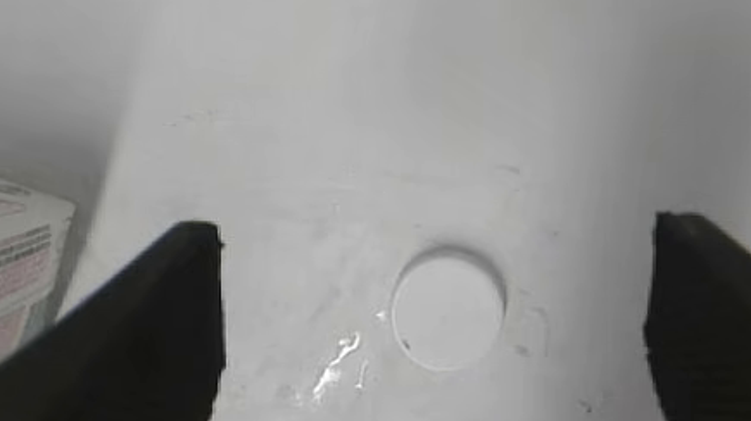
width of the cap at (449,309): 3.9 cm
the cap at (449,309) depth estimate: 29.3 cm
